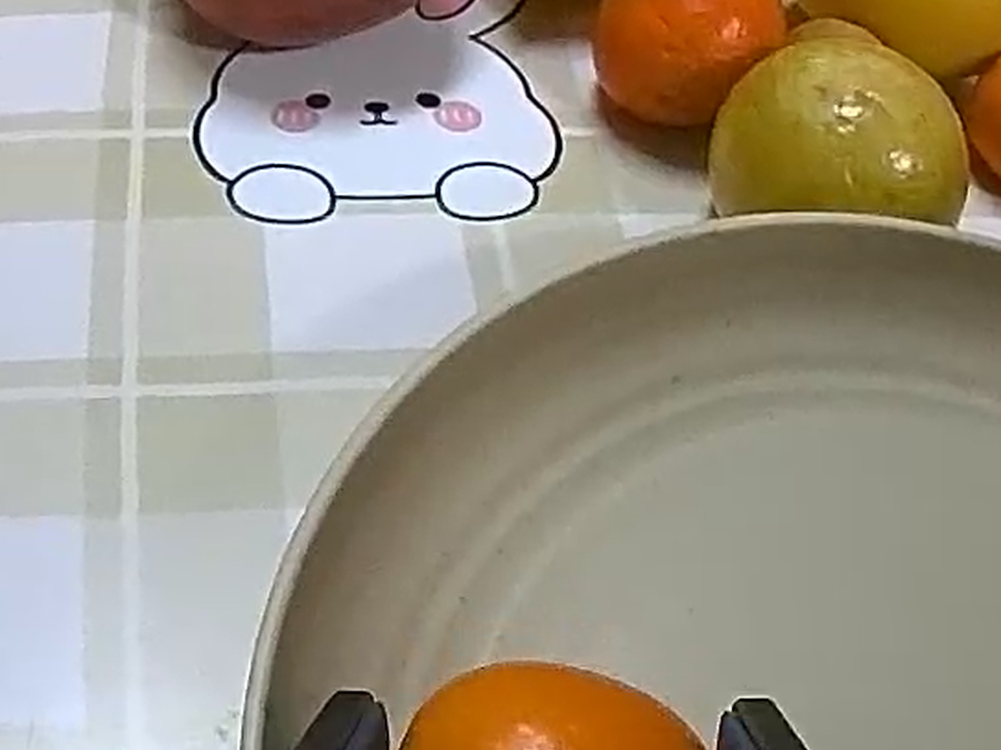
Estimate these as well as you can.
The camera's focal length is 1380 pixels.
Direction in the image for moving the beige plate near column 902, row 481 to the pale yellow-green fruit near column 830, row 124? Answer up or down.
Up
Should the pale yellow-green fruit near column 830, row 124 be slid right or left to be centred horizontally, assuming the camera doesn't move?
Left
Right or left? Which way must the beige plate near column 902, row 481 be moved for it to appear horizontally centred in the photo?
Left
